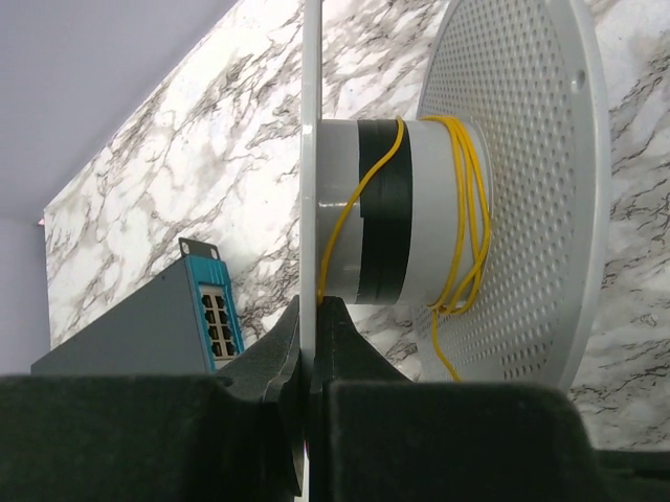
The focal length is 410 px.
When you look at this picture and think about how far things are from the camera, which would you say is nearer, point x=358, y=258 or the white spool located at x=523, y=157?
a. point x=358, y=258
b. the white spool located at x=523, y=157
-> b. the white spool located at x=523, y=157
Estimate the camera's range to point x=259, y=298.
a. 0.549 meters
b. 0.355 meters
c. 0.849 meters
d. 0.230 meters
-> b. 0.355 meters
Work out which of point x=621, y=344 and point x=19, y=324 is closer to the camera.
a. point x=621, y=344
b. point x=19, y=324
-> a. point x=621, y=344
